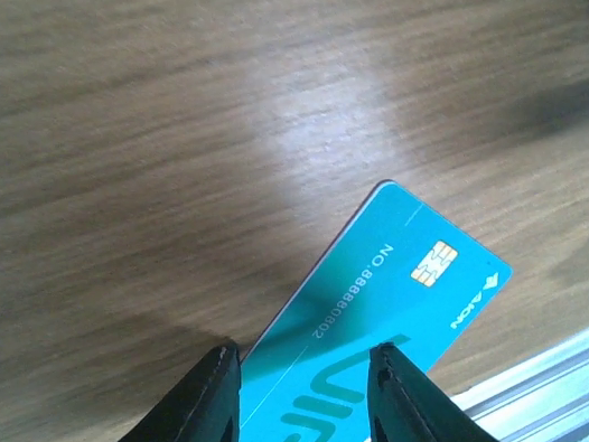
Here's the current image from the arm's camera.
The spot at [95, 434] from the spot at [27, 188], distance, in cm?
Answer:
5.8 cm
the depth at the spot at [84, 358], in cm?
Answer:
8.4 cm
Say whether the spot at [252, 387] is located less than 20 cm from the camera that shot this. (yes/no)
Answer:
Yes
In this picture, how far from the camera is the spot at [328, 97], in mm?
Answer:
75 mm
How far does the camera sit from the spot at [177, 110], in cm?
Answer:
6.8 cm
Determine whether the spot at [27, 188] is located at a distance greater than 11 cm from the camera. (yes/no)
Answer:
No
